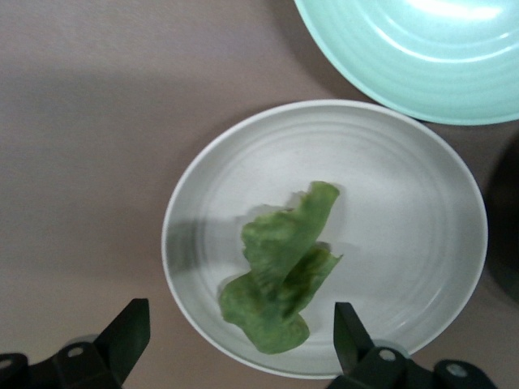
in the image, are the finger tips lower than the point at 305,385 No.
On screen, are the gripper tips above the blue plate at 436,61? No.
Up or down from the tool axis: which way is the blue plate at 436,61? Go up.
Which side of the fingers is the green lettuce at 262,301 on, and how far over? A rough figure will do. Right by 1 centimeter.
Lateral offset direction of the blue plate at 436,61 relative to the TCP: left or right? Right.
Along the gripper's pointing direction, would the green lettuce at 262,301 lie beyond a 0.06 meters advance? No.
